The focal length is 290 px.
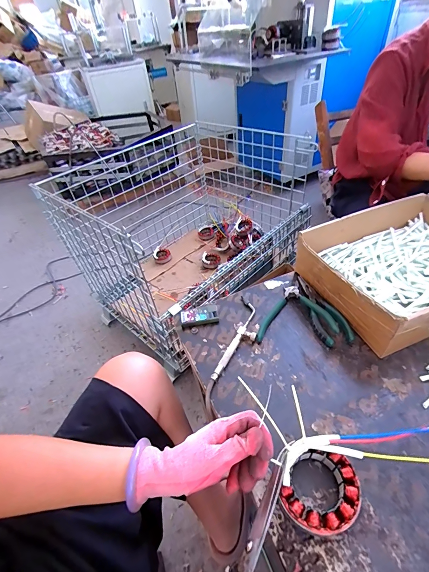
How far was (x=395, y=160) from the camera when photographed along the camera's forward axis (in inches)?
29.12

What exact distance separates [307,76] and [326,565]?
6.424 feet

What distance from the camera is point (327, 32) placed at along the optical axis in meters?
1.450

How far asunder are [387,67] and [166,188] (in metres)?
0.992

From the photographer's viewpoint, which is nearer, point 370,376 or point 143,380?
point 370,376

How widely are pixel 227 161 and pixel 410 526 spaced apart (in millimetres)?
1372

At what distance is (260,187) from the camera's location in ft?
4.304

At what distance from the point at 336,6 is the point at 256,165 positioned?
1.036m

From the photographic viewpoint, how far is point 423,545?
0.285 meters

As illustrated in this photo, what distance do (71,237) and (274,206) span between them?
854 mm

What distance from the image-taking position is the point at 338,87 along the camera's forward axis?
1812 mm

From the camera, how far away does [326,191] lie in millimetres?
1105

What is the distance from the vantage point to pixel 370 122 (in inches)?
31.69

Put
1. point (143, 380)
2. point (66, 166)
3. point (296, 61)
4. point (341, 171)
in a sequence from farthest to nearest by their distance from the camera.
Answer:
point (66, 166) → point (296, 61) → point (341, 171) → point (143, 380)

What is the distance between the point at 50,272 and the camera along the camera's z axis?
169.4 cm

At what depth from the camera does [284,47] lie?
56.87 inches

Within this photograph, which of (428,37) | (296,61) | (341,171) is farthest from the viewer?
(296,61)

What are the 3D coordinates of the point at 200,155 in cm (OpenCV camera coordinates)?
(-6.8, -63.5, 143.1)

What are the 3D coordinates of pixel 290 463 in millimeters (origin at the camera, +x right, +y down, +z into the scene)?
(84, 196, 317)

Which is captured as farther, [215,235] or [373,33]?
[373,33]

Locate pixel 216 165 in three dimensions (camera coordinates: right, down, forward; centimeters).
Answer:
(1.2, -58.6, 143.1)

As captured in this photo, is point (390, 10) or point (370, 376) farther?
point (390, 10)

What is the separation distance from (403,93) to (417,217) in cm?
37.8
